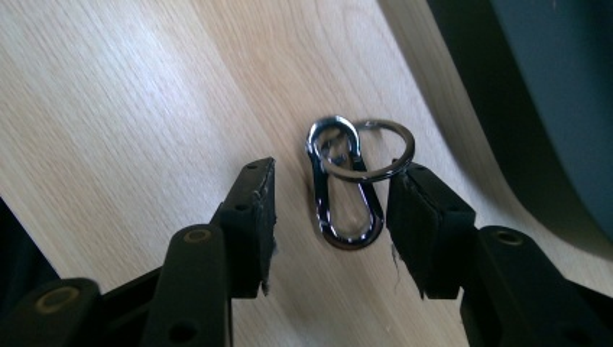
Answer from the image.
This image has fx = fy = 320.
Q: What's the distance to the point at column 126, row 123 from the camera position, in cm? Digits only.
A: 11.0
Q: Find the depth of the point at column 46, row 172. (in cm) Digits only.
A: 10.9
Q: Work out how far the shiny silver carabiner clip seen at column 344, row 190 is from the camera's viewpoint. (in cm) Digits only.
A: 11.6
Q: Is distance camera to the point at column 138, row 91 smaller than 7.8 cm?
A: No
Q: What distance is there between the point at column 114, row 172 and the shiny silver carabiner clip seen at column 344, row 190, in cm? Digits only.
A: 8.3
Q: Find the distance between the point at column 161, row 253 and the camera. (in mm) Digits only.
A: 116
